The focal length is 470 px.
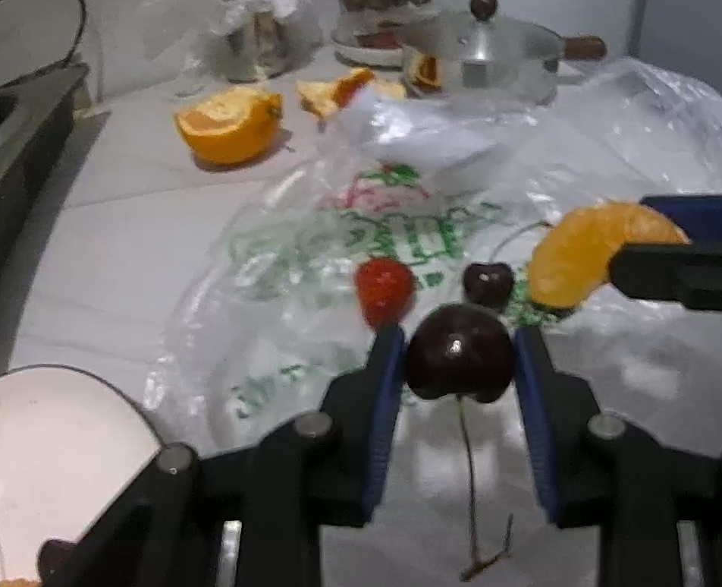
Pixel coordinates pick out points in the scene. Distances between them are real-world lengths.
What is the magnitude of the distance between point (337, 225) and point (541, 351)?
0.18 metres

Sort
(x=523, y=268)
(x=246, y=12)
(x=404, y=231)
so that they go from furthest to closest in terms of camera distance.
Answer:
(x=246, y=12), (x=404, y=231), (x=523, y=268)

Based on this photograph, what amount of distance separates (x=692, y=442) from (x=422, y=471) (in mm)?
126

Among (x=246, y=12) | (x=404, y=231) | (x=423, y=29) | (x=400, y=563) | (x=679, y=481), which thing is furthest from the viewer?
(x=246, y=12)

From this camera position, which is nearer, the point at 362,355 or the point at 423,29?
the point at 362,355

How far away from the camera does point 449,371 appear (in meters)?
0.11

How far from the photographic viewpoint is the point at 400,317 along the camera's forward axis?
0.24m

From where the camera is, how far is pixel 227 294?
0.751 feet

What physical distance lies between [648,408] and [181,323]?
0.753ft

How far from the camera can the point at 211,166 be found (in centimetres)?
37.6

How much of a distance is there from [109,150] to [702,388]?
0.53 metres

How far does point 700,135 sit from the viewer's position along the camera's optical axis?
199mm

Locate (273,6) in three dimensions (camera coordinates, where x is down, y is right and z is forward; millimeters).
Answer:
(-303, -110, 432)

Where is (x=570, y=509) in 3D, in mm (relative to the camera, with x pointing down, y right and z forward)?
(37, 32, 66)

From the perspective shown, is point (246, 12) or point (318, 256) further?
point (246, 12)

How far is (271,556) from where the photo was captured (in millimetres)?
57

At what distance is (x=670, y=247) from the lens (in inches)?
4.08

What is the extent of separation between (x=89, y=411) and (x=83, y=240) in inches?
7.28

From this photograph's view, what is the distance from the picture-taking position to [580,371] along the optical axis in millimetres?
207

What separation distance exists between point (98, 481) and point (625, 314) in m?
0.28

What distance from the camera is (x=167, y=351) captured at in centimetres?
21.3

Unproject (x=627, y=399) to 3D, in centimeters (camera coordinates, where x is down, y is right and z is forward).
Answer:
(5.5, 12.4, 19.3)

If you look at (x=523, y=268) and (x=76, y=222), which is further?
(x=76, y=222)
